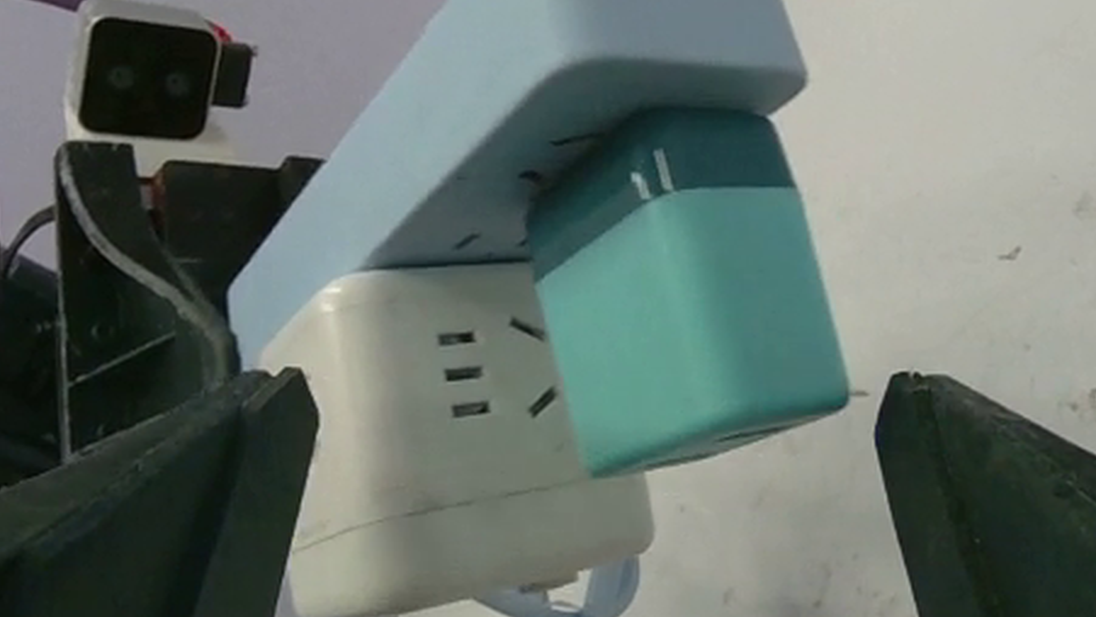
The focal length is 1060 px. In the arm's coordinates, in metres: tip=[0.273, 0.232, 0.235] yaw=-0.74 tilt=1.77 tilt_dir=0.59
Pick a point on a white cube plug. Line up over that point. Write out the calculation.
White cube plug: pixel (433, 453)
Going straight down, the gripper lands at: (593, 387)
Offset right in the image ≈ -0.036 m
Offset up in the image ≈ 0.014 m (measured in the arm's xy plane; from this camera angle, the point appears below the landing spot)
Image right, in the arm's axes = (cos(yaw), sin(yaw)) = (cos(-0.74), sin(-0.74)) = (0.738, -0.674)
Image up, in the arm's axes = (-sin(yaw), cos(yaw)) = (0.674, 0.738)
Move = offset right · image right + offset up · image up = -0.036 · (0.738, -0.674) + 0.014 · (0.674, 0.738) = (-0.017, 0.035) m
Target = tip + move = (0.273, 0.232) + (-0.017, 0.035) = (0.256, 0.267) m
Distance to move = √((-0.017)² + 0.035²) = 0.039 m
Lined up before moving (within 0.02 m)? 0.039 ≥ 0.02, so no
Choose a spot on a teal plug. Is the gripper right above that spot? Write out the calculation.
Teal plug: pixel (688, 297)
Going straight down, the gripper lands at: (593, 387)
Offset right in the image ≈ 0.026 m
Offset up in the image ≈ -0.011 m (measured in the arm's xy plane; from this camera angle, the point appears above the landing spot)
Image right, in the arm's axes = (cos(yaw), sin(yaw)) = (cos(-0.74), sin(-0.74)) = (0.738, -0.674)
Image up, in the arm's axes = (-sin(yaw), cos(yaw)) = (0.674, 0.738)
Move = offset right · image right + offset up · image up = 0.026 · (0.738, -0.674) + (-0.011) · (0.674, 0.738) = (0.012, -0.026) m
Target = tip + move = (0.273, 0.232) + (0.012, -0.026) = (0.285, 0.206) m
Distance to move = √(0.012² + (-0.026)²) = 0.029 m
Lined up (within 0.02 m)? 0.029 ≥ 0.02, so no
